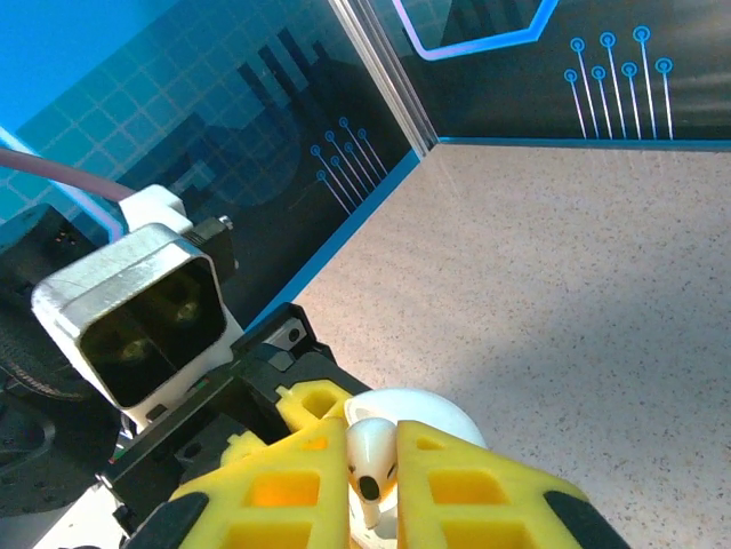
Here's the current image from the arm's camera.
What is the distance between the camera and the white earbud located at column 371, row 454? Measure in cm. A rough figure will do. approximately 9 centimetres
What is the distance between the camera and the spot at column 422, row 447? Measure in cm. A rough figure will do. approximately 8 centimetres
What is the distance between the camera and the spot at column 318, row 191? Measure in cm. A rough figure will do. approximately 79 centimetres
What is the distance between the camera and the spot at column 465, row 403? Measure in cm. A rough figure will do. approximately 44 centimetres
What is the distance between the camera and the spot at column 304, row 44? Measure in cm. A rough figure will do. approximately 71 centimetres
